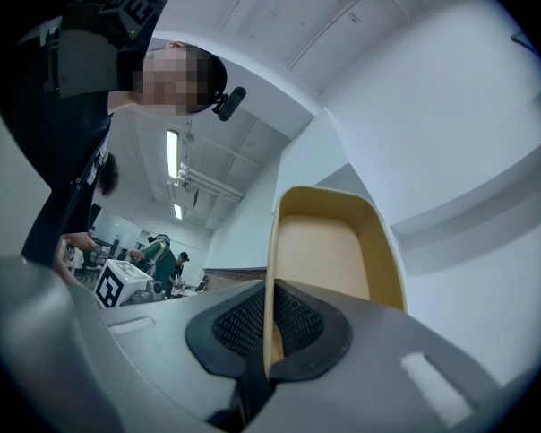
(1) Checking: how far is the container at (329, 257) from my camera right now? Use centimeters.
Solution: 14.3 cm
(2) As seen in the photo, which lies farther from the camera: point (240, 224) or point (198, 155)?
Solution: point (198, 155)
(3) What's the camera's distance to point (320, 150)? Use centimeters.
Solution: 48.4 cm
